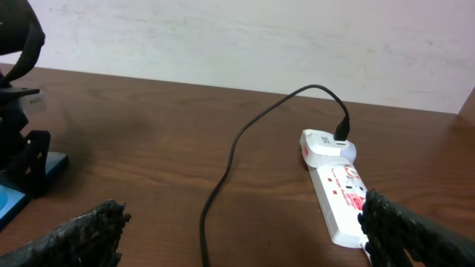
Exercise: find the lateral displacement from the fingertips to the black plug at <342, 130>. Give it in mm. Right 164 mm.
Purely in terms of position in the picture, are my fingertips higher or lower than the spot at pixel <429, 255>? Higher.
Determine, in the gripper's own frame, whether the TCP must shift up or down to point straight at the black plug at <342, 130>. Down.
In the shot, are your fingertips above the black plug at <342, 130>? No.
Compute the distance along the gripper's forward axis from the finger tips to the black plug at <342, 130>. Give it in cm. 26.9 cm.
